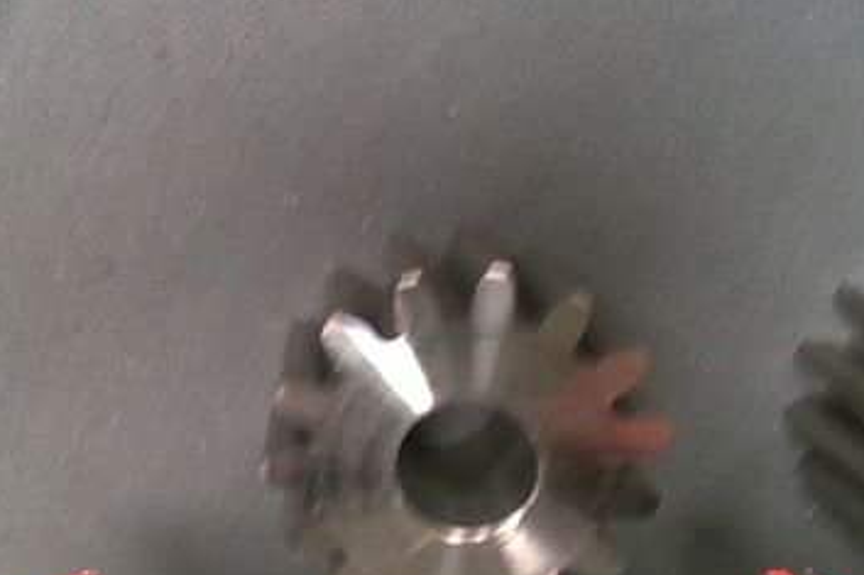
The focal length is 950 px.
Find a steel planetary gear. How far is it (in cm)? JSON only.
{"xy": [454, 446], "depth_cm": 11.3}
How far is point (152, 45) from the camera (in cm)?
10.9
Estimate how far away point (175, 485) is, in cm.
12.5
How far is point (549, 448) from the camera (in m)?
0.10
